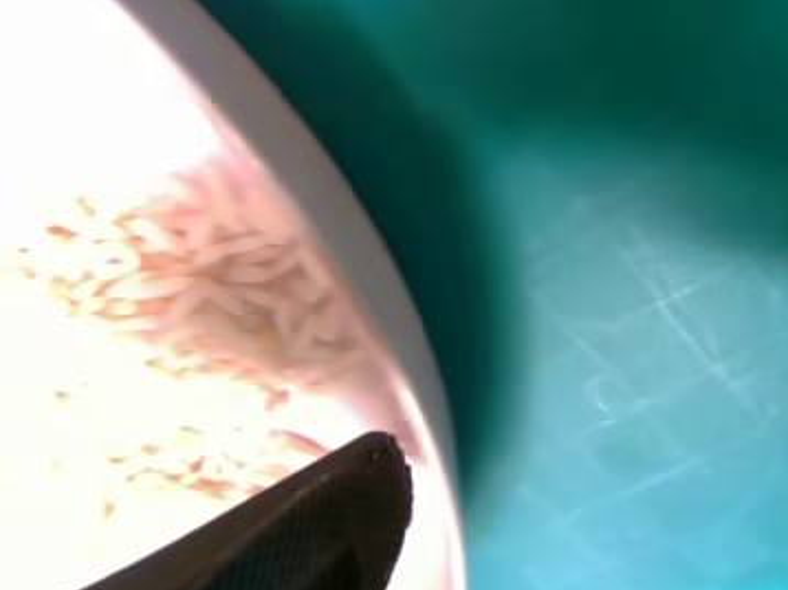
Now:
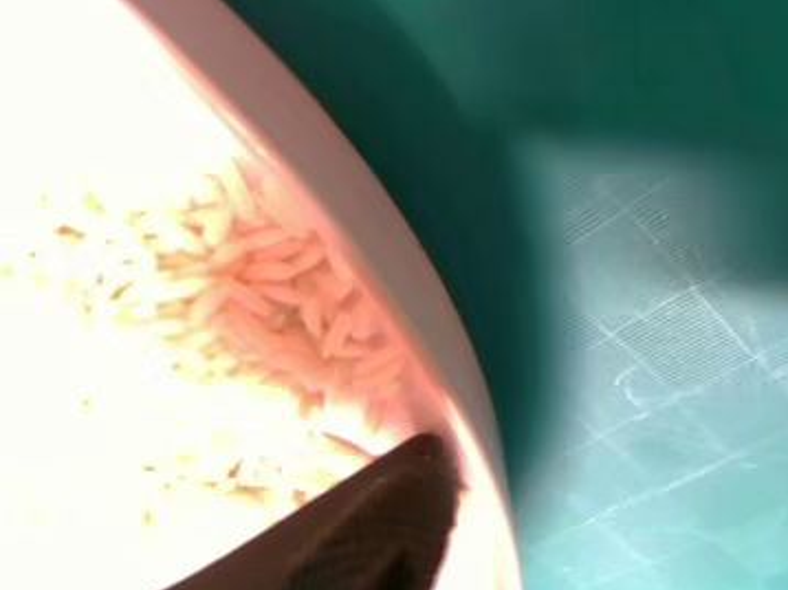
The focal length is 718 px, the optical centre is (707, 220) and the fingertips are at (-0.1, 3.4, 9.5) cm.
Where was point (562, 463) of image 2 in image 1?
[528, 464]
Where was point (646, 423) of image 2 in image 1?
[612, 429]
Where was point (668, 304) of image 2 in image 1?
[636, 318]
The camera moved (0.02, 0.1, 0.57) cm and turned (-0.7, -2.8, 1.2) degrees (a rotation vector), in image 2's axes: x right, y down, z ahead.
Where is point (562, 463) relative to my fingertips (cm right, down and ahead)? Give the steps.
In image 1: (528, 464)
Lens distortion: small
Corrected for the turn = (528, 464) rotated by (0.7, 2.8, -1.2) degrees = (570, 455)
Shift in x = 570 - 562 = 8 px, too small to triangulate
Depth ~ 10.5 cm
Right of the camera = (x - centre x) * depth / focal length = (562 - 707) * 10.5 / 718 = -2.1 cm
Down from the camera = (y - centre y) * depth / focal length = (463 - 220) * 10.5 / 718 = 3.6 cm
From the fingertips = (right, down, depth) - fingertips = (-2.1, 3.6, 10.5) - (-0.1, 3.4, 9.5) = (-2.0, 0.2, 1.0) cm
Is that point where the fingertips would close? maybe
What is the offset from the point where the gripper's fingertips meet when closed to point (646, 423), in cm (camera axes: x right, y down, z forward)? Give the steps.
In image 1: (612, 429)
Lens distortion: small
Corrected for the turn = (612, 429) rotated by (0.7, 2.8, -1.2) degrees = (652, 420)
Shift in x = 652 - 646 = 6 px, too small to triangulate
Depth ~ 10.0 cm
Right of the camera = (x - centre x) * depth / focal length = (646 - 707) * 10.0 / 718 = -0.8 cm
Down from the camera = (y - centre y) * depth / focal length = (423 - 220) * 10.0 / 718 = 2.8 cm
From the fingertips = (right, down, depth) - fingertips = (-0.8, 2.8, 10.0) - (-0.1, 3.4, 9.5) = (-0.7, -0.6, 0.5) cm
Is that point where the fingertips would close? maybe
